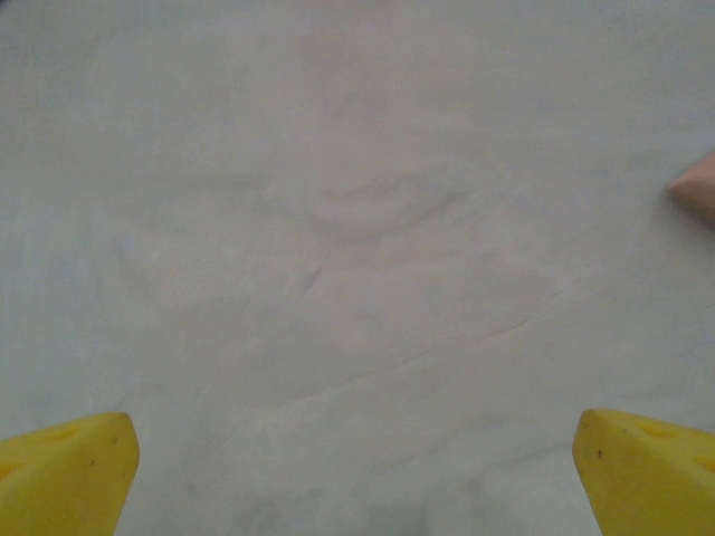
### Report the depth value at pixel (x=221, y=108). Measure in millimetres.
roughly 253 mm

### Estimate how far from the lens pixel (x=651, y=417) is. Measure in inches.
roughly 6.0 in

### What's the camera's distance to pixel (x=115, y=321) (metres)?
roughly 0.183 m

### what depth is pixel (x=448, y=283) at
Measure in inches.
roughly 7.2 in

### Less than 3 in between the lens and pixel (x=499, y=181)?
no

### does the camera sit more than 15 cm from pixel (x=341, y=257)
yes

